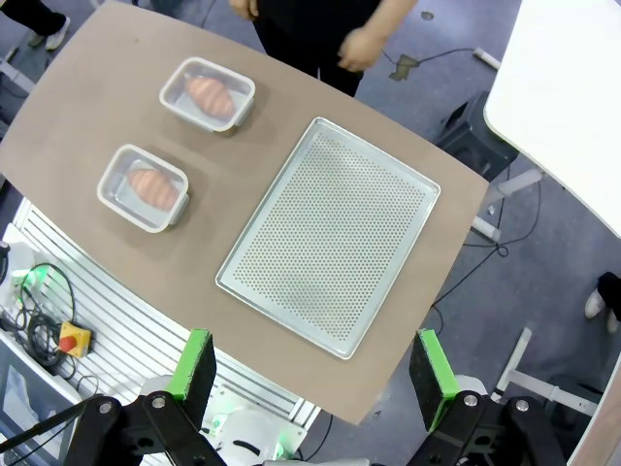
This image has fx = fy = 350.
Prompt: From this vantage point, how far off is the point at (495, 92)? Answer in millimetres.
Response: 747

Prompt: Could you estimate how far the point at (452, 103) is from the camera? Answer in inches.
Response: 67.2

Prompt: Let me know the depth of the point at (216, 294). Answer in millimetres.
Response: 674

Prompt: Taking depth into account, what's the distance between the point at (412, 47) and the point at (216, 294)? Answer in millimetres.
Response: 1788

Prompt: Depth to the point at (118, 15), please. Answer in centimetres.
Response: 74.8

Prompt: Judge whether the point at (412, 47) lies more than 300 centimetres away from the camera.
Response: no

